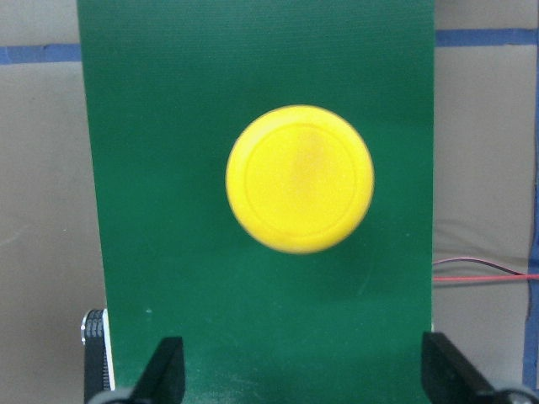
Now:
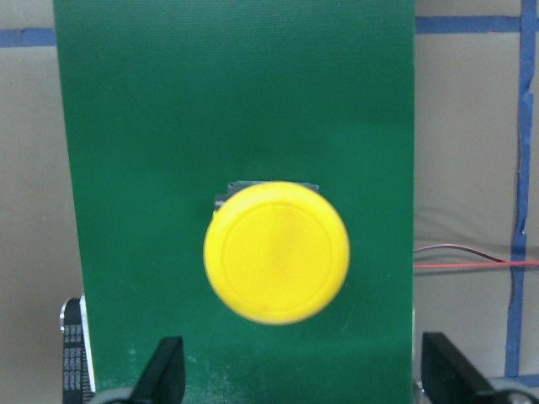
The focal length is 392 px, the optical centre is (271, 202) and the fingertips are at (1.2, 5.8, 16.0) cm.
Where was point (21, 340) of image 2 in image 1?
[41, 349]
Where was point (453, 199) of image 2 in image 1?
[470, 212]
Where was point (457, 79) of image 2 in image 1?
[474, 91]
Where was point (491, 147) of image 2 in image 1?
[508, 159]
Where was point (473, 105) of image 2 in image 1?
[490, 117]
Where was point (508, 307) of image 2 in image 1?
[525, 320]
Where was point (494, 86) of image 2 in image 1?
[511, 98]
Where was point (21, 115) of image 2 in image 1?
[43, 129]
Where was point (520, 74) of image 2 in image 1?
[537, 86]
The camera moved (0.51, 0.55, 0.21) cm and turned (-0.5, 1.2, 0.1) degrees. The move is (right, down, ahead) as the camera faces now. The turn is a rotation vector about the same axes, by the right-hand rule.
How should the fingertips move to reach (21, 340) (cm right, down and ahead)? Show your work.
In image 1: (41, 349)
Lens distortion: small
With the camera's turn undone = (41, 349) rotated by (0.5, -1.2, -0.1) degrees = (31, 347)
Disparity in x = 31 - 21 = 10 px
Pixels from centre = 31 - 271 = -240 px
Depth = (focal length · move right - pixels from centre · move ahead) / disparity = (392 · 0.51 - (-240) · 0.21) / 10 = (199.92 - (-50.4)) / 10 = 250.32 / 10 = 25.0 cm
Right of the camera = (x - centre x) · depth / focal length = (21 - 271) · 25.0 / 392 = -15.9 cm
Down from the camera = (y - centre y) · depth / focal length = (340 - 202) · 25.0 / 392 = 8.8 cm
From the fingertips = (right, down, depth) - fingertips = (-15.9, 8.8, 25.0) - (1.2, 5.8, 16.0) = (-17.1, 3.0, 9.0) cm
Is that point where the fingertips would close? no
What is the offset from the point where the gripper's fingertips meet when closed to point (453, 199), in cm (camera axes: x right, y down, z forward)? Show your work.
In image 1: (470, 212)
Lens distortion: small
With the camera's turn undone = (470, 212) rotated by (0.5, -1.2, -0.1) degrees = (460, 208)
Disparity in y = 208 - 199 = 9 px, too small to triangulate
Depth by eye ≈ 24.9 cm
Right of the camera = (x - centre x) · depth / focal length = (453 - 271) · 24.9 / 392 = 11.6 cm
Down from the camera = (y - centre y) · depth / focal length = (199 - 202) · 24.9 / 392 = -0.2 cm
From the fingertips = (right, down, depth) - fingertips = (11.6, -0.2, 24.9) - (1.2, 5.8, 16.0) = (10.4, -6.0, 8.9) cm
Is that point where the fingertips would close? no
